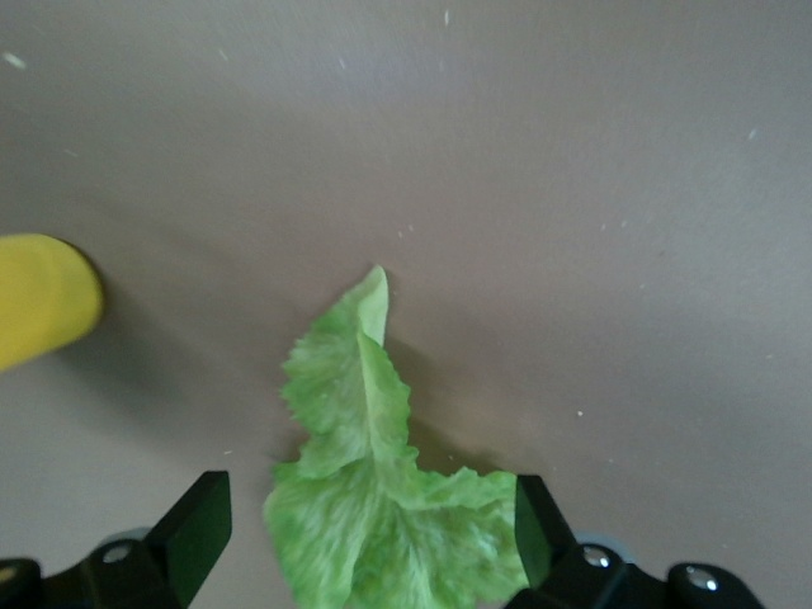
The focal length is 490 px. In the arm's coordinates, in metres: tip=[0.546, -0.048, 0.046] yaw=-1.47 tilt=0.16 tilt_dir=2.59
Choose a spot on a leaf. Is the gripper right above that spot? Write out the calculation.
Leaf: pixel (371, 532)
Spot straight below the gripper: (388, 439)
Offset right in the picture ≈ -0.009 m
Offset up in the picture ≈ -0.048 m
Picture right, in the arm's axes = (cos(yaw), sin(yaw)) = (cos(-1.47), sin(-1.47)) = (0.101, -0.995)
Picture up, in the arm's axes = (-sin(yaw), cos(yaw)) = (0.995, 0.101)
Move = offset right × picture right + offset up × picture up = -0.009 × (0.101, -0.995) + (-0.048) × (0.995, 0.101) = (-0.049, 0.004) m
Target = tip + move = (0.546, -0.048) + (-0.049, 0.004) = (0.497, -0.044) m
Distance to move = √((-0.049)² + 0.004²) = 0.049 m
Lined up (within 0.02 m)? 0.049 ≥ 0.02, so no
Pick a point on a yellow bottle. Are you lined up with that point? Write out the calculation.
Yellow bottle: pixel (52, 298)
Spot straight below the gripper: (388, 439)
Offset right in the picture ≈ -0.125 m
Offset up in the picture ≈ 0.058 m
Picture right, in the arm's axes = (cos(yaw), sin(yaw)) = (cos(-1.47), sin(-1.47)) = (0.101, -0.995)
Picture up, in the arm's axes = (-sin(yaw), cos(yaw)) = (0.995, 0.101)
Move = offset right × picture right + offset up × picture up = -0.125 × (0.101, -0.995) + 0.058 × (0.995, 0.101) = (0.045, 0.130) m
Target = tip + move = (0.546, -0.048) + (0.045, 0.130) = (0.591, 0.082) m
Distance to move = √(0.045² + 0.130²) = 0.138 m
Lined up (within 0.02 m)? 0.138 ≥ 0.02, so no
